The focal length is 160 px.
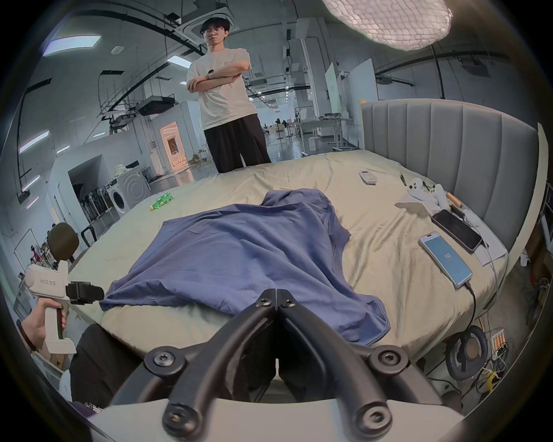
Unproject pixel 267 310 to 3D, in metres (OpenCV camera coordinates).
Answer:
(-0.005, 0.049, 0.081)

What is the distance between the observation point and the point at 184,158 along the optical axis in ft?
21.192

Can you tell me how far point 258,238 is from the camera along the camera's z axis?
1.256ft

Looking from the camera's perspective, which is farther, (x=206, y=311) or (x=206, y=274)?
(x=206, y=274)

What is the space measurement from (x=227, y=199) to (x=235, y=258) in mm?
376

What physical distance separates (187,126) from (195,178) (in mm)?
3811

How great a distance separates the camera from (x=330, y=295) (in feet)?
0.691

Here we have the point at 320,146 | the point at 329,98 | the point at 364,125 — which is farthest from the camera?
the point at 329,98

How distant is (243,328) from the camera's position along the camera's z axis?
65 mm

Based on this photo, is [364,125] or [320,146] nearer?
[364,125]

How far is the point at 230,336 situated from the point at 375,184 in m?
0.645

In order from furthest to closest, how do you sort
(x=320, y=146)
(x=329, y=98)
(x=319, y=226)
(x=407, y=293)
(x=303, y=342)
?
1. (x=329, y=98)
2. (x=320, y=146)
3. (x=319, y=226)
4. (x=407, y=293)
5. (x=303, y=342)

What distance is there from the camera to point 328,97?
4360mm

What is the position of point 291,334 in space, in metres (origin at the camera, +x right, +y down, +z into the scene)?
(0.008, 0.059, 0.071)

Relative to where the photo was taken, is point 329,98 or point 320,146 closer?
point 320,146

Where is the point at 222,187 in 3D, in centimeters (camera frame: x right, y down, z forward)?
(-28.9, -17.8, 83.2)

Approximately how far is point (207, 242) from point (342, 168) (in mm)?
681

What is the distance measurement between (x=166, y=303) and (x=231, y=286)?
15.5cm

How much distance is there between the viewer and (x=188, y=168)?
570.6 centimetres

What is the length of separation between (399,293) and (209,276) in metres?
0.355

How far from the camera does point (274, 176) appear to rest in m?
0.800

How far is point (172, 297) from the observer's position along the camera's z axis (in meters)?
0.262

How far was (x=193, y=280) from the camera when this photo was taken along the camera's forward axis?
301 millimetres
